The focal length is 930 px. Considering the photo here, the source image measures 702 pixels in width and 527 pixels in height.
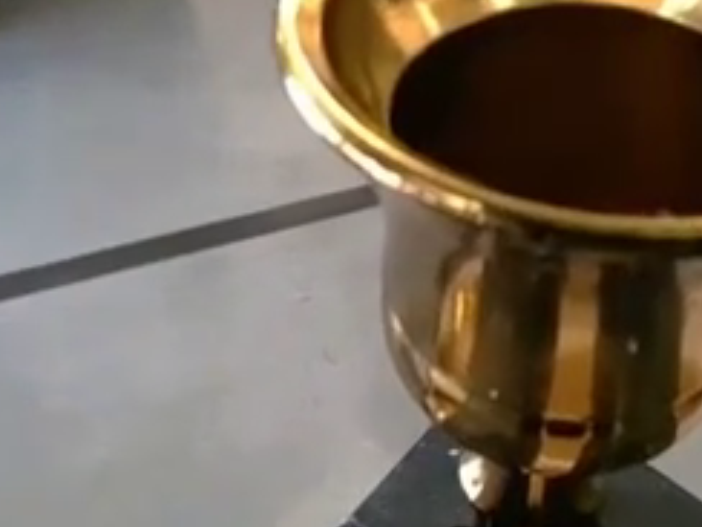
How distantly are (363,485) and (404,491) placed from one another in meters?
1.405

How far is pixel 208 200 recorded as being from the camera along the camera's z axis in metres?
1.980

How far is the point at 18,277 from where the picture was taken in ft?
6.074

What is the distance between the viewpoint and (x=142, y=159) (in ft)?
6.865

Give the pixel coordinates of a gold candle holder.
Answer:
[614, 122]

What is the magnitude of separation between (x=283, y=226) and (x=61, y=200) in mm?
480

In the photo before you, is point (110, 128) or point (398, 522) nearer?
point (398, 522)

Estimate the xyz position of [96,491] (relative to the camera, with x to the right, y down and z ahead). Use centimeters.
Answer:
(-39.8, 35.8, 148.1)

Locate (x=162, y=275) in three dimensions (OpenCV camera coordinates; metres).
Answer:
(-0.359, 0.023, 1.829)

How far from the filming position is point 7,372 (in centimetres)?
167.6

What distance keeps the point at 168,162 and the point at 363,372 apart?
2.468 ft

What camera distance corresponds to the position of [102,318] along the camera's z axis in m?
1.755

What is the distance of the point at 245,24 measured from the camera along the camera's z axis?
8.191ft

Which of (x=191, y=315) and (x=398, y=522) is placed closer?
(x=398, y=522)

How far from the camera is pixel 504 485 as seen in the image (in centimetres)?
8.1

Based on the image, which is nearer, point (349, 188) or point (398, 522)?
point (398, 522)

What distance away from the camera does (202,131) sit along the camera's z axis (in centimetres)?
216.2

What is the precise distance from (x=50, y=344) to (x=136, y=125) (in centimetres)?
66.7
